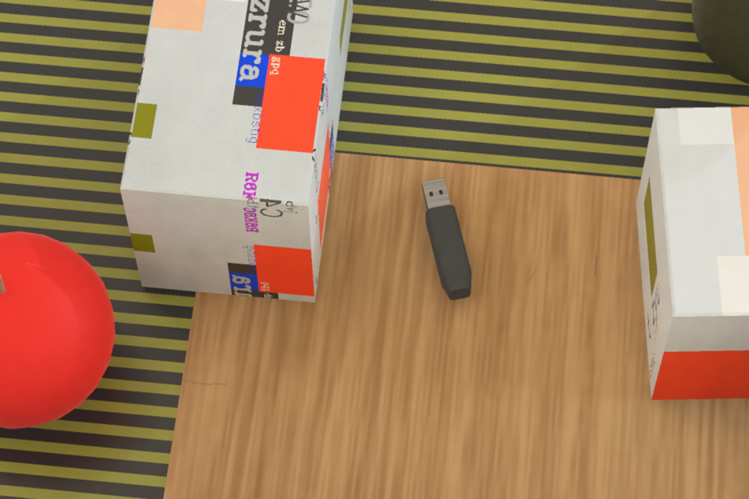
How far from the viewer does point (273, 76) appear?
2.463ft

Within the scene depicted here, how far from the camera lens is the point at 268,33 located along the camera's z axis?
0.76 metres

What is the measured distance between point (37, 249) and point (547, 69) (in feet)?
0.69

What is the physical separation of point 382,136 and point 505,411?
11.6 centimetres

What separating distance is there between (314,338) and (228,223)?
0.06m

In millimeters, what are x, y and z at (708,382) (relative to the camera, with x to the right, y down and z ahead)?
(113, 45, 763)

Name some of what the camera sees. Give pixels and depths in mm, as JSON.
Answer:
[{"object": "plug", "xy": [446, 240], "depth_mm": 792}]

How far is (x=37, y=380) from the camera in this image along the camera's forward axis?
2.399 feet

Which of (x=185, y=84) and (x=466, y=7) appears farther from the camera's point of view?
(x=466, y=7)

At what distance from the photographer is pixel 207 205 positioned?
737mm

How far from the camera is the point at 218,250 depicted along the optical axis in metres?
0.77

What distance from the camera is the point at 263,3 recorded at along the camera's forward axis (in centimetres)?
76.3

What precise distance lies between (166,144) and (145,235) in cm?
3.7

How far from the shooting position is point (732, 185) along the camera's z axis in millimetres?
737

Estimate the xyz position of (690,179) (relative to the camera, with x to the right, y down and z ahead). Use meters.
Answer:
(0.103, -0.023, 0.738)

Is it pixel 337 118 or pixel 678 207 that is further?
pixel 337 118

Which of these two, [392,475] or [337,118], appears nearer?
[392,475]

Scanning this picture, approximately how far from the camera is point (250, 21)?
2.494 ft
